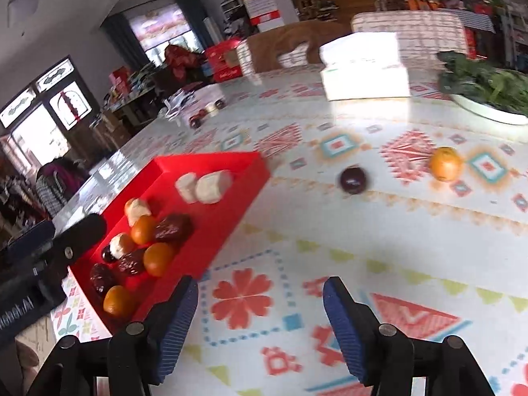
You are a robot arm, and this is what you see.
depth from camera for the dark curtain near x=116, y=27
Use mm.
About 3576 millimeters.
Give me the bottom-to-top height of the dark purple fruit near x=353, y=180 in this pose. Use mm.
About 22 millimeters.
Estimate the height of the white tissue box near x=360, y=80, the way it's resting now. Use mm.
About 52 millimeters.
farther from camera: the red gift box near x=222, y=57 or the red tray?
The red gift box.
